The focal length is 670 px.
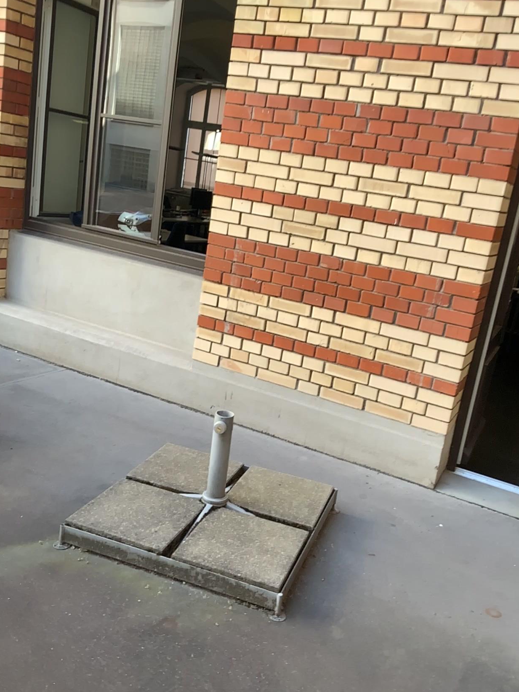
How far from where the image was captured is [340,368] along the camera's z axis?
361 centimetres

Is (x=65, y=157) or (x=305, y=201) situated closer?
(x=305, y=201)

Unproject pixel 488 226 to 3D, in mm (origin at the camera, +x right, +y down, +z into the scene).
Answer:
(1074, -559, 3145)

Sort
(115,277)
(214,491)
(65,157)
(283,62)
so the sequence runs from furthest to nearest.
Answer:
(65,157), (115,277), (283,62), (214,491)

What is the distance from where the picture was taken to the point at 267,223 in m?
3.70

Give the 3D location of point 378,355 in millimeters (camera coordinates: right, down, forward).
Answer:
(617, 53, 3492)

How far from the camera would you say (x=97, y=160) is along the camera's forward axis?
4.60 m

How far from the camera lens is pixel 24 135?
4.66 m

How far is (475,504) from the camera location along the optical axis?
3.35 m

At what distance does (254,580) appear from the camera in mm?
2314

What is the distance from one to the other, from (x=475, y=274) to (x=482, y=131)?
65 cm

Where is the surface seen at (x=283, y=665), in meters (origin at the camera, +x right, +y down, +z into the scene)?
(0.07, 0.97, 2.04)

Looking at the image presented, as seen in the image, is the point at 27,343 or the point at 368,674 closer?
the point at 368,674

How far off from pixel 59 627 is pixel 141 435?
1.55 metres

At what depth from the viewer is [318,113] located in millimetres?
3467

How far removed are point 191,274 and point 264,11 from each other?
149 cm

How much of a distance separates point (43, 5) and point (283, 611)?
4.17m

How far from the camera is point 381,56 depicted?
3.26 m

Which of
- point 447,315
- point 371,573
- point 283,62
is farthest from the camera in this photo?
point 283,62

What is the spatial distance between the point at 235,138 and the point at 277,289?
2.82 ft

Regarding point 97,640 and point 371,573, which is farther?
point 371,573

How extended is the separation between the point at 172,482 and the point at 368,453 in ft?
3.96

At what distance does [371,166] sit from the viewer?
3.36m
